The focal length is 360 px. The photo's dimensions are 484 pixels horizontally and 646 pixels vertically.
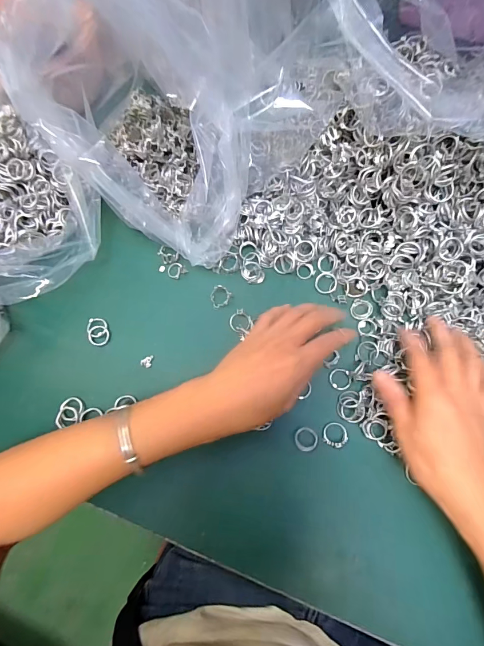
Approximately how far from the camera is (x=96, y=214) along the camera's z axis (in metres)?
0.364

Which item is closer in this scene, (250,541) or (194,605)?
(250,541)

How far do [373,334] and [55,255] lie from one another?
32.7 centimetres

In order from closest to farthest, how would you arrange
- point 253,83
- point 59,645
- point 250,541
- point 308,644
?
1. point 250,541
2. point 308,644
3. point 253,83
4. point 59,645

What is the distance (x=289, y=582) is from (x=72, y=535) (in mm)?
869

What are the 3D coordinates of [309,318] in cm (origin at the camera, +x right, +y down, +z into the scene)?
(5.7, -0.4, 30.1)

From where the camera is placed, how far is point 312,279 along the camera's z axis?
0.377 meters

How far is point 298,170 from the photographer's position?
373mm

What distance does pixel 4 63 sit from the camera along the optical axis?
23.5cm

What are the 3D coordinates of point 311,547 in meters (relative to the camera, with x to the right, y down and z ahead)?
(0.061, 0.196, 0.311)

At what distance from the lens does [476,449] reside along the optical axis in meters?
0.258

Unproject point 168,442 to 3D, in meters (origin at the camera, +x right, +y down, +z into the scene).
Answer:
(-0.057, 0.092, 0.274)

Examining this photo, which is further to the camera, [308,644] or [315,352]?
[308,644]

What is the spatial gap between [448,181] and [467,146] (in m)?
0.029

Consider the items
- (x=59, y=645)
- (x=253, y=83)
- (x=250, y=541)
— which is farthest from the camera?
(x=59, y=645)

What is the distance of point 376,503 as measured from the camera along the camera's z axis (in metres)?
0.312

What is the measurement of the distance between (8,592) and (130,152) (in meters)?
1.031

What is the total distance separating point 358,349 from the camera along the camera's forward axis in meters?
0.350

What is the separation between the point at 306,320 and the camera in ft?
0.982

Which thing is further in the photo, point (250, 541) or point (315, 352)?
point (250, 541)

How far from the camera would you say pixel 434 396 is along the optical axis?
10.76 inches

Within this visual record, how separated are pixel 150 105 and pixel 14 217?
0.620ft

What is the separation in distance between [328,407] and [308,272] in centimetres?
13.9
